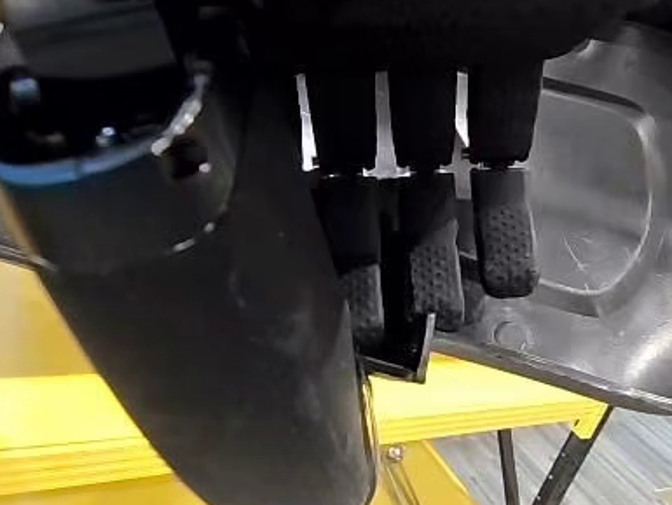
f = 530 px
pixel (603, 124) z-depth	18.2 centimeters
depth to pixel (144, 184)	4.8 centimeters
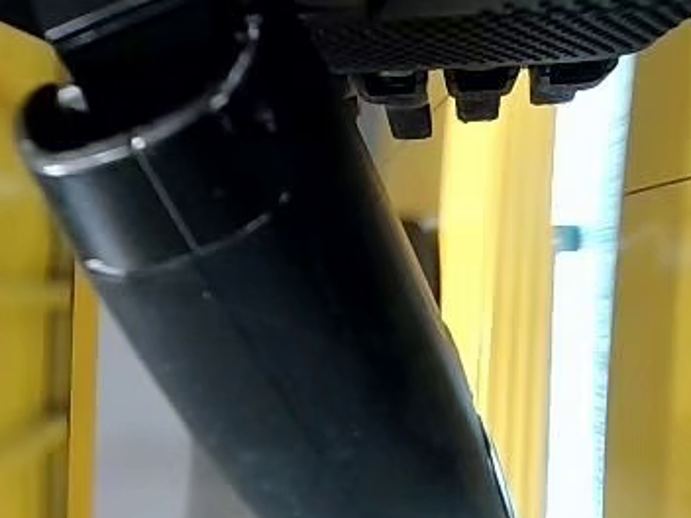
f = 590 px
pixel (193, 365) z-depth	6.4 centimeters
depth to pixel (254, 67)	5.4 centimeters
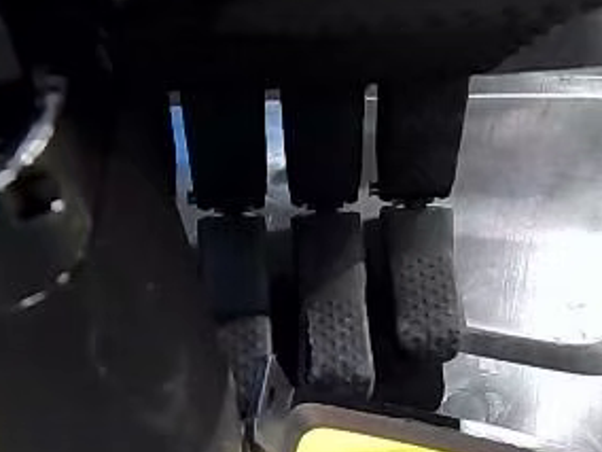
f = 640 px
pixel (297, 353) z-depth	9.9 centimeters
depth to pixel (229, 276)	10.1 centimeters
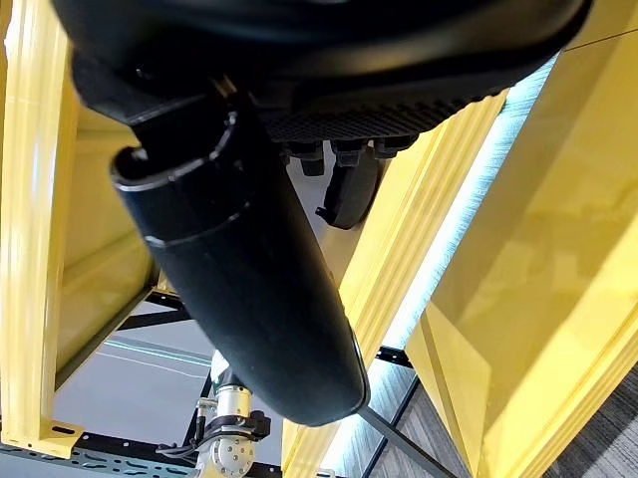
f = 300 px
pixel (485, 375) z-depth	63.5 centimeters
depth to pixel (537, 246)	61.5 centimeters
